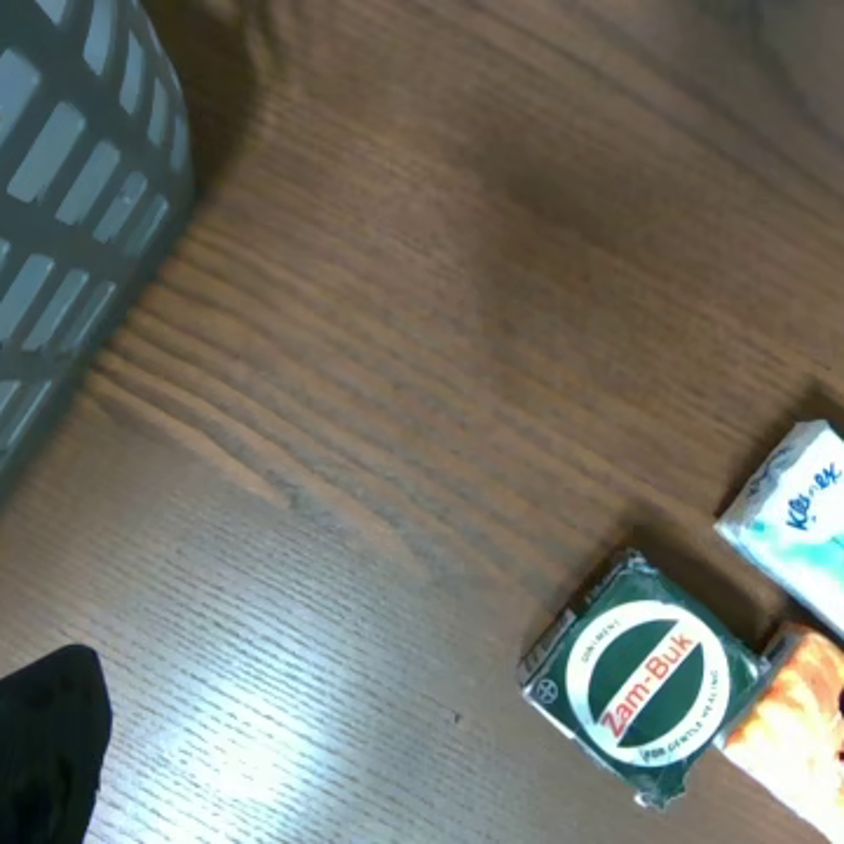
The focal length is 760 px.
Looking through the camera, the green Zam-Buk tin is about twenty-six centimetres away.
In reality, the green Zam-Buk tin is six centimetres wide.
